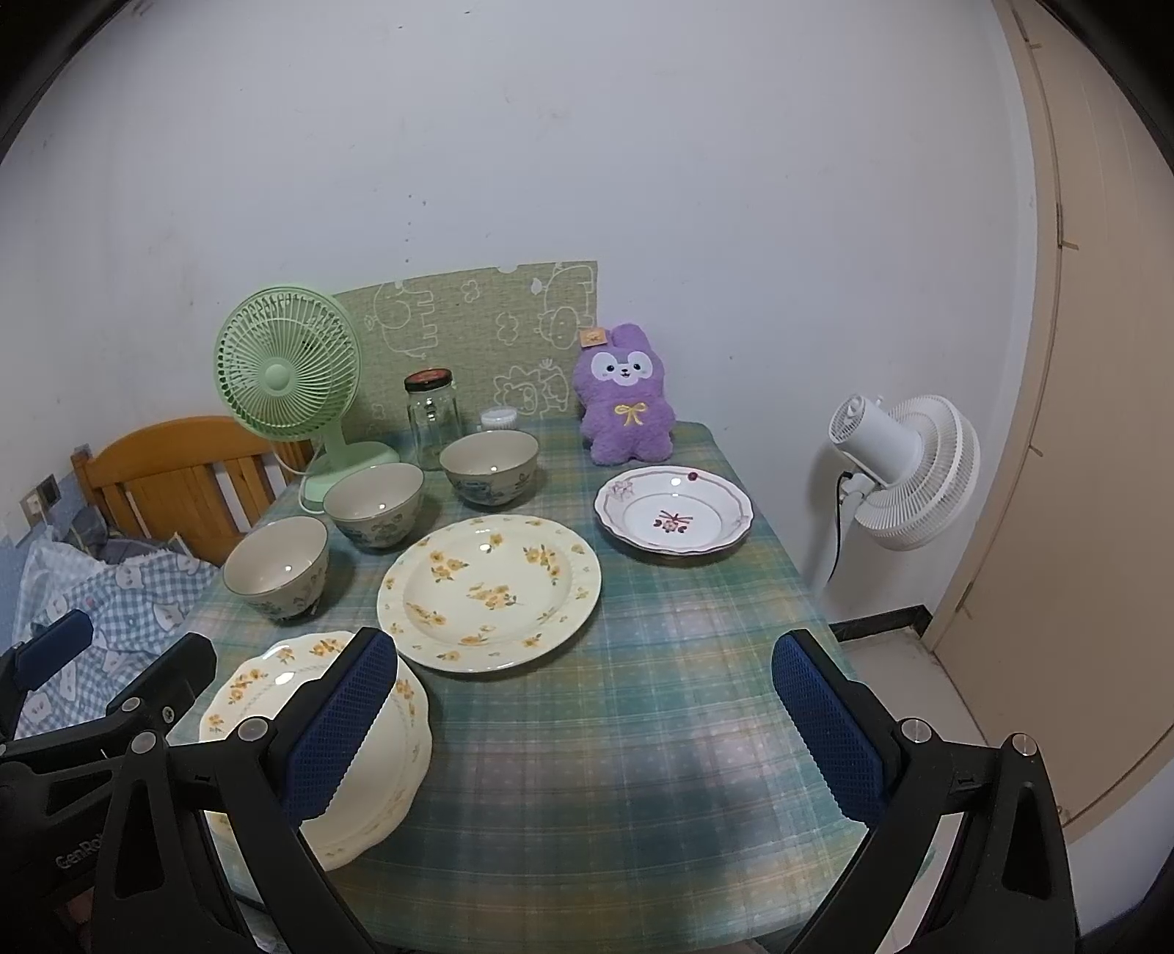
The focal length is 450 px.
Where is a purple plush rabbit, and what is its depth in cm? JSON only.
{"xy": [629, 419], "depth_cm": 61.6}
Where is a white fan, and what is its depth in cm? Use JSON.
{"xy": [915, 452], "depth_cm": 59.3}
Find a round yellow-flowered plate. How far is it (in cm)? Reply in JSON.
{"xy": [486, 594], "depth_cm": 41.6}
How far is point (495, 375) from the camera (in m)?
0.72
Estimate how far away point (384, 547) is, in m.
0.49
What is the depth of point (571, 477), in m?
0.62
